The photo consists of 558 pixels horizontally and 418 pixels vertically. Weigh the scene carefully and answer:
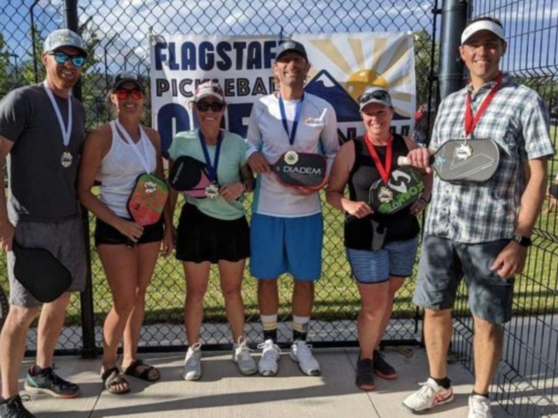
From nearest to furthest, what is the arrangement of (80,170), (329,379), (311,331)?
(80,170)
(329,379)
(311,331)

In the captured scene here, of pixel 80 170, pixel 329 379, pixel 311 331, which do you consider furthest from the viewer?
pixel 311 331

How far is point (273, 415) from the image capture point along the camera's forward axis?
314 cm

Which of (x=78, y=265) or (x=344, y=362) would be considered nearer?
(x=78, y=265)

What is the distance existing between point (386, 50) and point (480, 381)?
2.20 meters

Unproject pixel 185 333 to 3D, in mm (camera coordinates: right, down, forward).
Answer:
(-719, 953, 4195)

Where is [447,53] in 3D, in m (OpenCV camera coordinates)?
(1.09, -1.00, 3.56)

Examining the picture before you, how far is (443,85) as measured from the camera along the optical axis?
3604mm

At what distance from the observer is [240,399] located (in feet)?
10.8

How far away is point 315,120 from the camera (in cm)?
338

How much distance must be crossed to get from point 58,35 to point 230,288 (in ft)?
5.84

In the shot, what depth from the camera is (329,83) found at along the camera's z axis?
12.5 ft

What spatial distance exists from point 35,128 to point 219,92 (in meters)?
1.04

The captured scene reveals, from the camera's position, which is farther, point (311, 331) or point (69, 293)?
point (311, 331)

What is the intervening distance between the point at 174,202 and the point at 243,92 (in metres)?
0.93

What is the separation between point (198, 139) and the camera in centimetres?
332

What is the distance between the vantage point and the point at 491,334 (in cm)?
294

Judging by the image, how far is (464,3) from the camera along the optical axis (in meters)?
3.51

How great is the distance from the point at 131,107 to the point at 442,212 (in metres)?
1.84

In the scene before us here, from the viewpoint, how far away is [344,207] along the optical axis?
324cm

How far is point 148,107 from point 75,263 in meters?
1.23

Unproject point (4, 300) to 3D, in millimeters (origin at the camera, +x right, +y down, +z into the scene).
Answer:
(-1774, 591, 3516)
